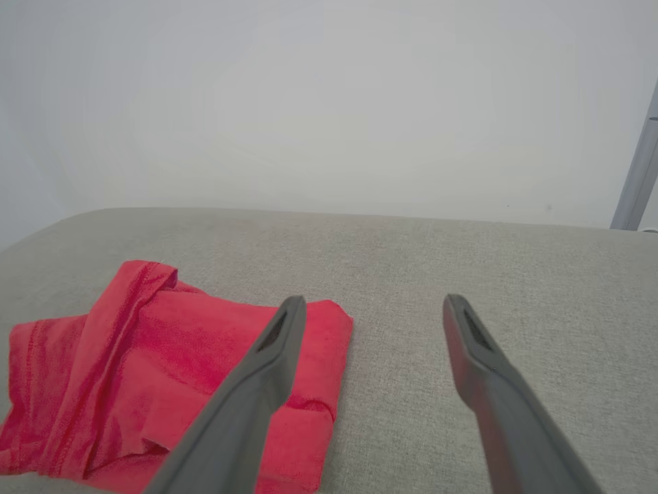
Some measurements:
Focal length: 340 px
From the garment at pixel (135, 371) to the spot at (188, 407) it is 53 millimeters.
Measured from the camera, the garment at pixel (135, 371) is 221 millimeters away.
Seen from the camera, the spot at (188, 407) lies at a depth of 192 millimeters.
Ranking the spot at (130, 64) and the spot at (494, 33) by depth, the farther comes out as the spot at (130, 64).
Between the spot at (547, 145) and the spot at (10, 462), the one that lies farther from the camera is the spot at (547, 145).
